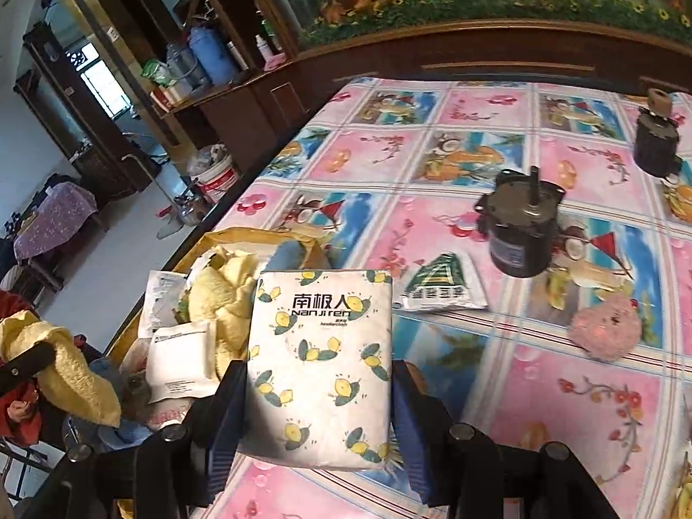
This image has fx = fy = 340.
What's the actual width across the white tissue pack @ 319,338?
0.049m
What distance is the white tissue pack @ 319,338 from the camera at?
0.114m
